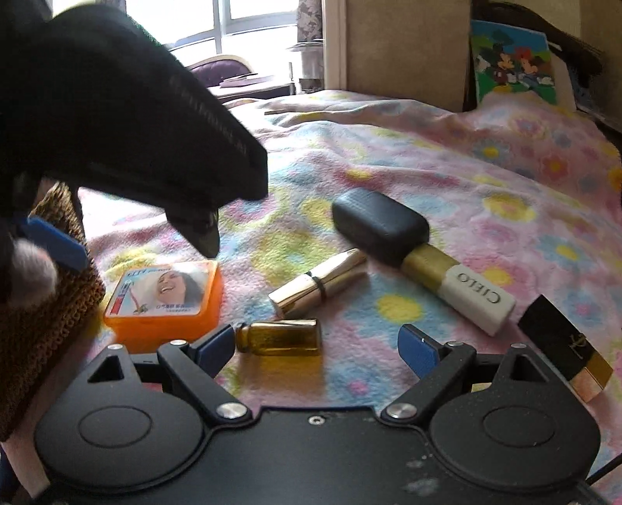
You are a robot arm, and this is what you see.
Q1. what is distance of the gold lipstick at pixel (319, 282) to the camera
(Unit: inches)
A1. 7.4in

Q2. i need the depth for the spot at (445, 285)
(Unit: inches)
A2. 6.9in

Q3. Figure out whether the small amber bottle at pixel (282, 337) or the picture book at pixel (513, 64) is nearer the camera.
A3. the small amber bottle

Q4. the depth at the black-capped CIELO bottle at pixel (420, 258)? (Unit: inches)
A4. 7.6in

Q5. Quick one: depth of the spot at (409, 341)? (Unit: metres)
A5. 0.118m

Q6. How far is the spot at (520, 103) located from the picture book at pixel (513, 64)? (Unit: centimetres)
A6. 24.3cm

